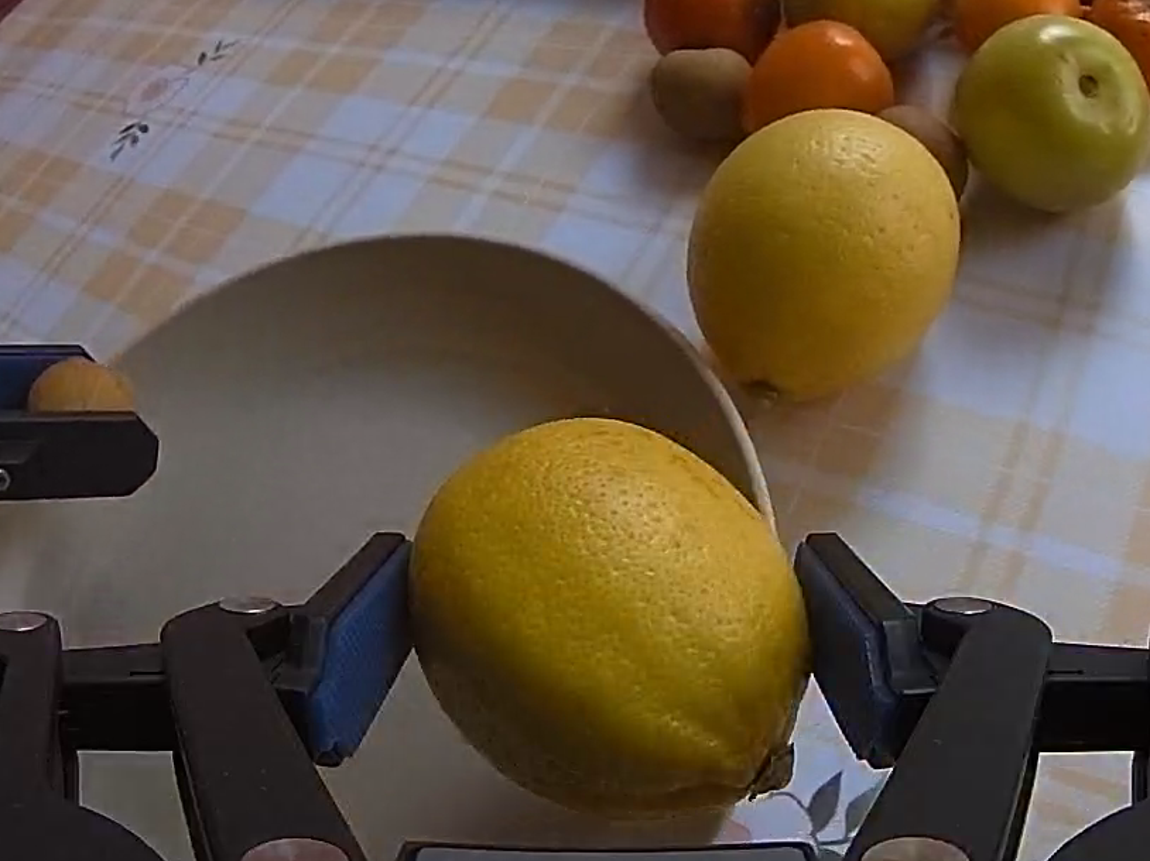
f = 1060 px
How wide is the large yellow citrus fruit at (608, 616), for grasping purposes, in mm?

46 millimeters

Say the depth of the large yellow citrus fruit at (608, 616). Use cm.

11.1 centimeters

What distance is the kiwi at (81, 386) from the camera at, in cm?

21.6 centimeters

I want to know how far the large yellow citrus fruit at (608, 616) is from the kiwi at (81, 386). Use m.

0.159 meters

